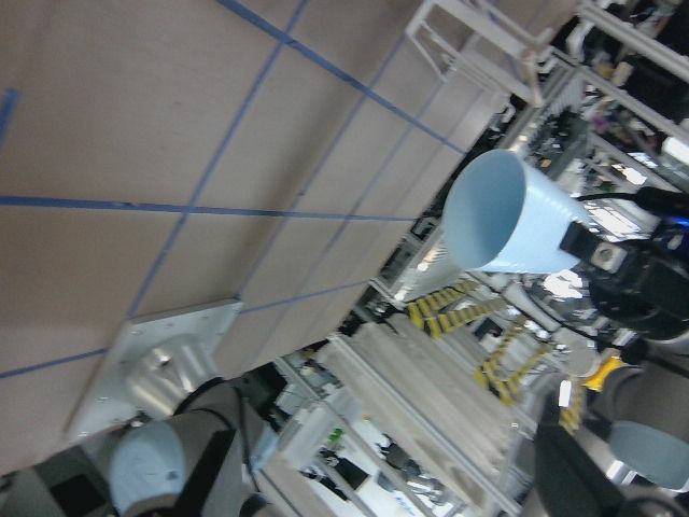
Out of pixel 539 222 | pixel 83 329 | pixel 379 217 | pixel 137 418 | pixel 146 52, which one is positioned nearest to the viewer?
pixel 539 222

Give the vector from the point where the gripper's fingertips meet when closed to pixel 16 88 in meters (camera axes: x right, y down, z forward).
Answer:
(-0.260, -0.186, 0.211)

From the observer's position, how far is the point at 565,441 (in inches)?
5.27

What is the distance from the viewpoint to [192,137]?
1.795ft

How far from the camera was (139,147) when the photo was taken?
50.0cm

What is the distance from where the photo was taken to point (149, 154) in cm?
51.7

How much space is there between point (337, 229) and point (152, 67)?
0.648 m

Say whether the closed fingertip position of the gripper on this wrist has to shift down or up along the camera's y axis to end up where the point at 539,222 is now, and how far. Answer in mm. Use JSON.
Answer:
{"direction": "up", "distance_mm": 83}

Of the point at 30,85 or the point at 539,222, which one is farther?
the point at 30,85

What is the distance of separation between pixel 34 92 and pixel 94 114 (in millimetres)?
57

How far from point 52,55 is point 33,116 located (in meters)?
0.053

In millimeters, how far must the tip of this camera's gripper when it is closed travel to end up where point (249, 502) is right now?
543

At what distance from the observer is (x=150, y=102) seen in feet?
1.555

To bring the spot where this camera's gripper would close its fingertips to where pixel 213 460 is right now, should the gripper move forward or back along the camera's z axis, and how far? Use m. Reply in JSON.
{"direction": "back", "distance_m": 0.033}

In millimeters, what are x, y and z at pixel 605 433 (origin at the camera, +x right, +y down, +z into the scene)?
(301, 202, 582)

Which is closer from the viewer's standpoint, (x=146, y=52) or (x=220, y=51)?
(x=146, y=52)

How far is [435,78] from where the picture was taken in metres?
0.908

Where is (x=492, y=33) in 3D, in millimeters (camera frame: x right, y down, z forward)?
(196, -307, 675)

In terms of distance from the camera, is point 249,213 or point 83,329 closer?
point 83,329

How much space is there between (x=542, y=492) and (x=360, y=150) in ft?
2.566

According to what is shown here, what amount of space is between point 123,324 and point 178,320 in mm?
98

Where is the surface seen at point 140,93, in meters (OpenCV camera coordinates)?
(-0.190, -0.154, 0.458)

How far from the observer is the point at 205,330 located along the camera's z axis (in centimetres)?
87.9

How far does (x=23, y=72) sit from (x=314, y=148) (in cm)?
43.6

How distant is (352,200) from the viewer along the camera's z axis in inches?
40.04

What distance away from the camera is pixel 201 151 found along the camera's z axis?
574 millimetres

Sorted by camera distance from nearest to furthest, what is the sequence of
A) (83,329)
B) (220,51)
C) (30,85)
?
(30,85) < (220,51) < (83,329)
